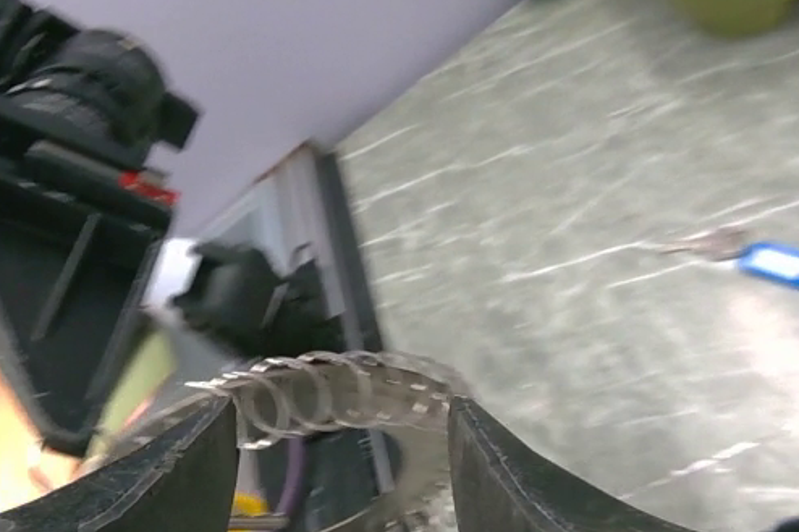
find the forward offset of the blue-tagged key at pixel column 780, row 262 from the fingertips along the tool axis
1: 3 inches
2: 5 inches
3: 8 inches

3

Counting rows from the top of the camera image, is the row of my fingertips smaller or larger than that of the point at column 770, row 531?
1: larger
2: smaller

2

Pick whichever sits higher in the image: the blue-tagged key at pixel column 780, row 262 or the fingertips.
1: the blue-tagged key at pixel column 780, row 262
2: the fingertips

1

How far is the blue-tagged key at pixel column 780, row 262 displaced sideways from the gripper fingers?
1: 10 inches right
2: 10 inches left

1

